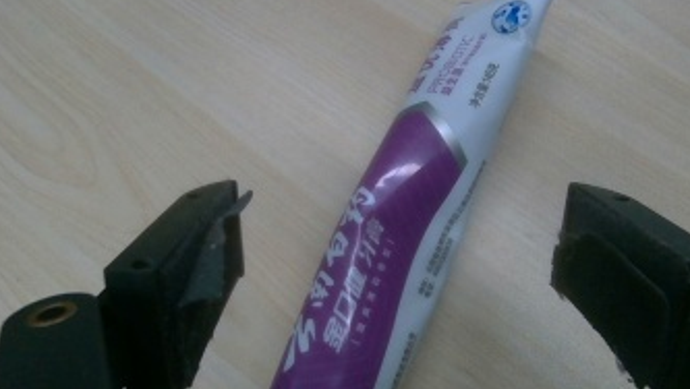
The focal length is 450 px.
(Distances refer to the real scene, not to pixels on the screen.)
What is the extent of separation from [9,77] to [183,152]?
0.301ft

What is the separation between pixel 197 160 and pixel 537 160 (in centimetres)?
12.5

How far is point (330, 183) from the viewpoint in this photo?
0.164 metres

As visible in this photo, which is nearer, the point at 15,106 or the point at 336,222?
the point at 336,222

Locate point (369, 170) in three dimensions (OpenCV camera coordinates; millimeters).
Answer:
(8, -7, 135)

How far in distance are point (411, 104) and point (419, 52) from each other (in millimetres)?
46

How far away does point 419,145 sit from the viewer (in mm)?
133

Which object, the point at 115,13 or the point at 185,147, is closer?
the point at 185,147

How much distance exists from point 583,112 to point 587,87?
1.1 centimetres

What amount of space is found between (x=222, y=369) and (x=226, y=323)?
0.046ft

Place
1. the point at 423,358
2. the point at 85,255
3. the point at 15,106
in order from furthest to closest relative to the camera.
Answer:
the point at 15,106 > the point at 85,255 > the point at 423,358

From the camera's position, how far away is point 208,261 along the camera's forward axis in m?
0.083

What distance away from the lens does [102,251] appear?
0.165m

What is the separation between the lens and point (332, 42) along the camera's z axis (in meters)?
0.182

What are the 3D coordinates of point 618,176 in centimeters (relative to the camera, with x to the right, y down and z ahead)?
(9.5, -0.6, 15.3)

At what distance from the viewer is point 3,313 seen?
0.532 ft

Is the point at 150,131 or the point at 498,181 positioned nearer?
the point at 498,181

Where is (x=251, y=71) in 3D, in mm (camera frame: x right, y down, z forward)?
(-38, -50, 182)

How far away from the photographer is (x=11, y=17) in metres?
0.206

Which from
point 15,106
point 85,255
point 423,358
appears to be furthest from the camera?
point 15,106

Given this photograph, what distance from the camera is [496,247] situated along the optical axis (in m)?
0.150

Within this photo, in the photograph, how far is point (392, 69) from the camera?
0.175 metres

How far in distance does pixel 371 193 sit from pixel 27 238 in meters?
0.133
